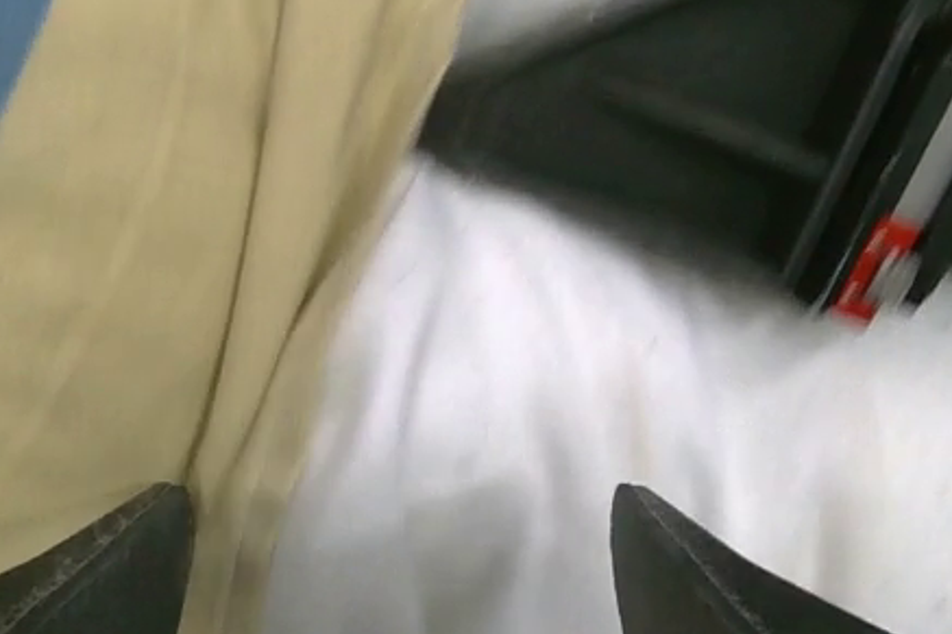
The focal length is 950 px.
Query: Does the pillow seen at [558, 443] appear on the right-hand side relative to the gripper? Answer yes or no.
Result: yes
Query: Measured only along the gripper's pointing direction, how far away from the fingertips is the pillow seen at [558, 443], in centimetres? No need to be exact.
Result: around 2 cm
